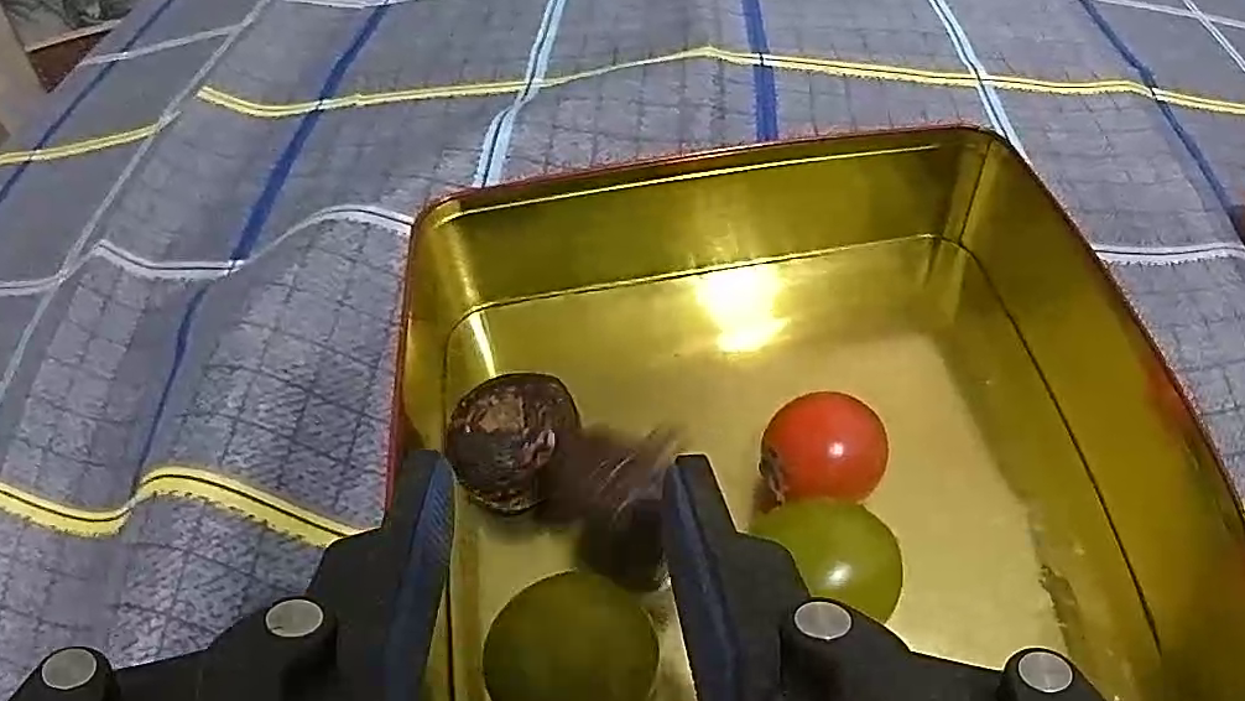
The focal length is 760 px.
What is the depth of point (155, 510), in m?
0.169
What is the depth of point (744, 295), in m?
0.229
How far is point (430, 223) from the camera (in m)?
0.202
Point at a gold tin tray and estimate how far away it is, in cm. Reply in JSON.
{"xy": [1055, 502], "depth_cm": 16.6}
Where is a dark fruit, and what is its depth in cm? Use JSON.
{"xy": [504, 435], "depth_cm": 18.2}
